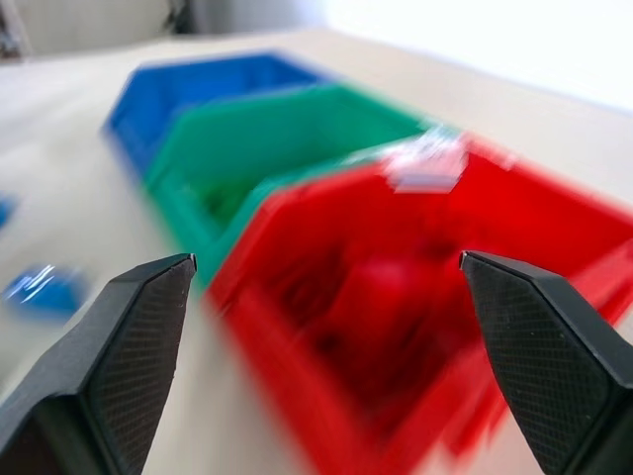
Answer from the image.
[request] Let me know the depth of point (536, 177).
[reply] 8.4 in
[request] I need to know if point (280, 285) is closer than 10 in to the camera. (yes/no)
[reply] yes
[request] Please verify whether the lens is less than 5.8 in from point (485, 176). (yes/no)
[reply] no
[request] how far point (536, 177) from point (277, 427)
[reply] 7.4 in
